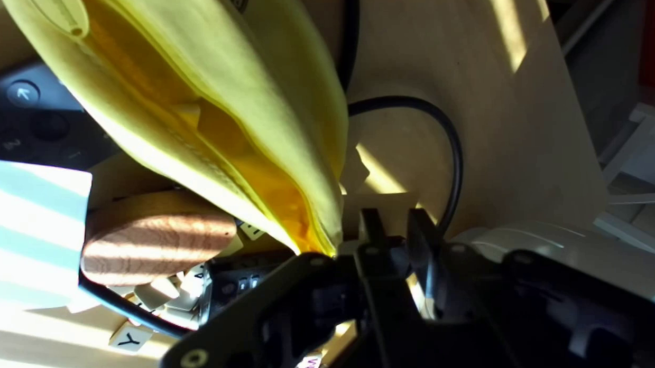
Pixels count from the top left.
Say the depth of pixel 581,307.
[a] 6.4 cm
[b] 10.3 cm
b
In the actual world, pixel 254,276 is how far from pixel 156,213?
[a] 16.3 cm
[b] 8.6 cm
b
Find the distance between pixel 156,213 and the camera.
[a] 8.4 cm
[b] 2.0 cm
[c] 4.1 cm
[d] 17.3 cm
d
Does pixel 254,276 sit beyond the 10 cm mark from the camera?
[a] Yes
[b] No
a
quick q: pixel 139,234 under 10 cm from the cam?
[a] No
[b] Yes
a
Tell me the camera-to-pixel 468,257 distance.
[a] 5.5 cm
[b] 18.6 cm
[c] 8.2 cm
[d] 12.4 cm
d
